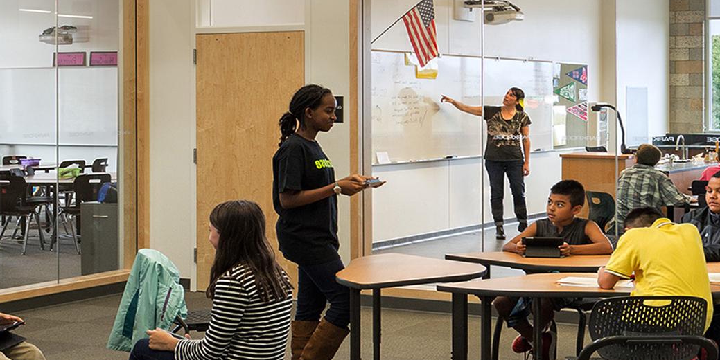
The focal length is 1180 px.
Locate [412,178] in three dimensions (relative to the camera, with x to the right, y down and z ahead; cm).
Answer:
(42, -1, 939)

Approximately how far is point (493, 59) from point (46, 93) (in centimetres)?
350

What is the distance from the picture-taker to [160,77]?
1002 cm

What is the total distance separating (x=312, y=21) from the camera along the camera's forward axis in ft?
31.0

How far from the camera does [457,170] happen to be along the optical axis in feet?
30.2

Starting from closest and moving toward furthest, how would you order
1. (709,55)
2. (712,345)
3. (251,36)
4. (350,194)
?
(712,345) < (350,194) < (709,55) < (251,36)

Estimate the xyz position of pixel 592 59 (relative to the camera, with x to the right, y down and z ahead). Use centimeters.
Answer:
(169, -88, 869)

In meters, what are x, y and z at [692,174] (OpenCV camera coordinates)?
(2.34, -0.04, 8.38)

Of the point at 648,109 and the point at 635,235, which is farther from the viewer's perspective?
the point at 648,109

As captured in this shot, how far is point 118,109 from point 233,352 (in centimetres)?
596

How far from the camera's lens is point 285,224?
605cm

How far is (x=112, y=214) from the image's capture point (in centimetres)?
989

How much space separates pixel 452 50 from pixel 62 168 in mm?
3247

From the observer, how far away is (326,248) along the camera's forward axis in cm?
603

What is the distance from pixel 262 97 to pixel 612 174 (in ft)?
9.47

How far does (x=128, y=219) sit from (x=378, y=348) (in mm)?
4155

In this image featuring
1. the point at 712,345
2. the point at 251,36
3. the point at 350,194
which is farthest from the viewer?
the point at 251,36

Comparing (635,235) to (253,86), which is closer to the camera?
(635,235)

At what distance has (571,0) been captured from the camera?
8.69 metres

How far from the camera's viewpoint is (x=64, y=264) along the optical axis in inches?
374

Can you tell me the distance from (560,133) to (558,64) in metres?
0.52

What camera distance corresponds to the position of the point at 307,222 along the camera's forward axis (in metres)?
5.99

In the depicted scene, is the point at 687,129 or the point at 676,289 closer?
the point at 676,289
